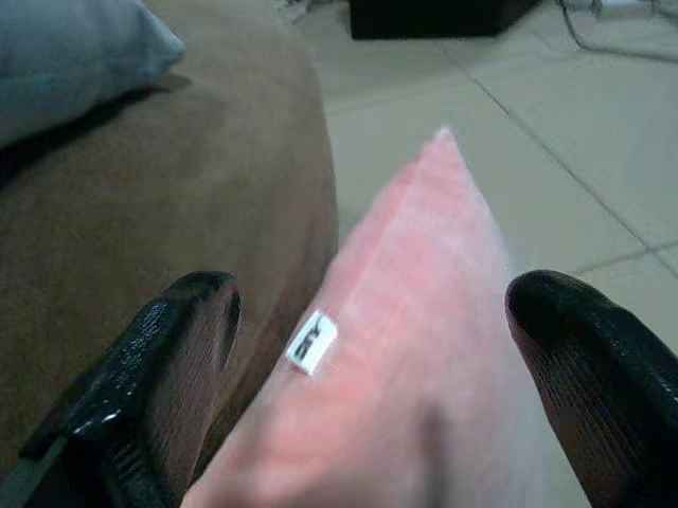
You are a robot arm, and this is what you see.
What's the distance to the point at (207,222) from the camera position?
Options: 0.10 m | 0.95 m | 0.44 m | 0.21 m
0.21 m
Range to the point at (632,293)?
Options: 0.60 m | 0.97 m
0.60 m
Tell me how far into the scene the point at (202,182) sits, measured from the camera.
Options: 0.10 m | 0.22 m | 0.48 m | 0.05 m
0.22 m
